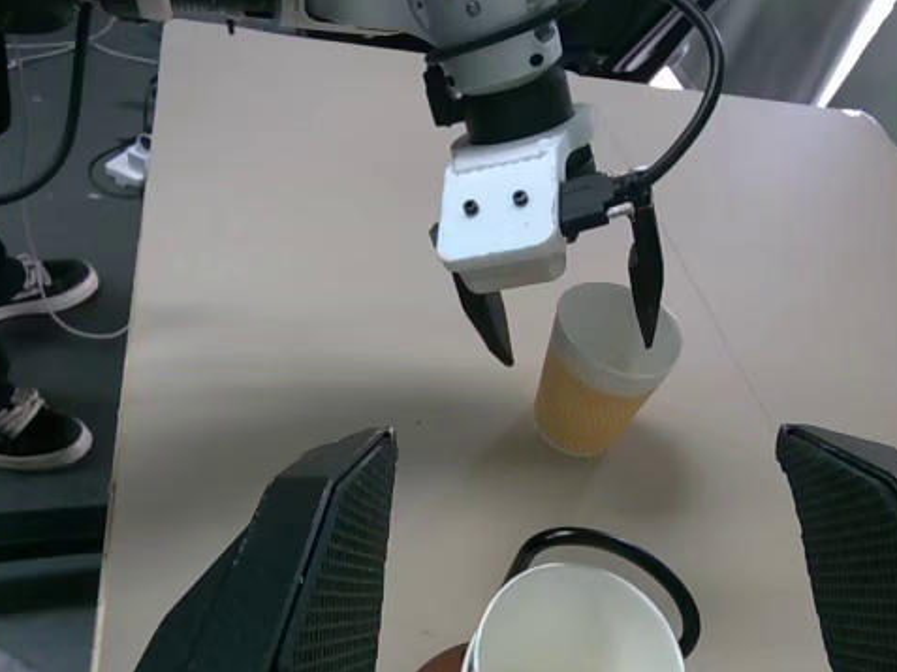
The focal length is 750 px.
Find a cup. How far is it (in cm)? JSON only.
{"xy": [600, 373], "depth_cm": 38.4}
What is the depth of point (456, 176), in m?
0.29
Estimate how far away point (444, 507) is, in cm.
39.9
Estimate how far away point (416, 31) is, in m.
0.29
